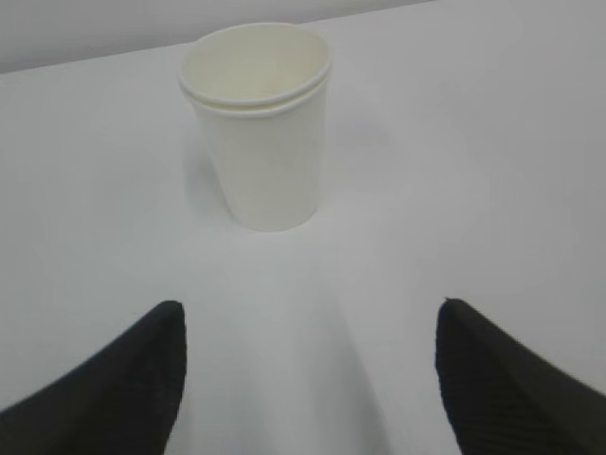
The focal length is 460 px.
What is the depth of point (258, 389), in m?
0.187
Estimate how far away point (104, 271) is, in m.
0.237
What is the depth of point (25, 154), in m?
0.312
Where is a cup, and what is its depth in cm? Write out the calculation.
Pixel: (253, 80)
Opposite edges: (241, 223), (259, 24)
Span in pixels = √((259 − 241)² + (223 − 24)²) = 200 px
Actual span ≈ 10.2 cm
Depth = focal length × actual span / span in pixels = 460 × 10.2 / 200 = 23.5 cm
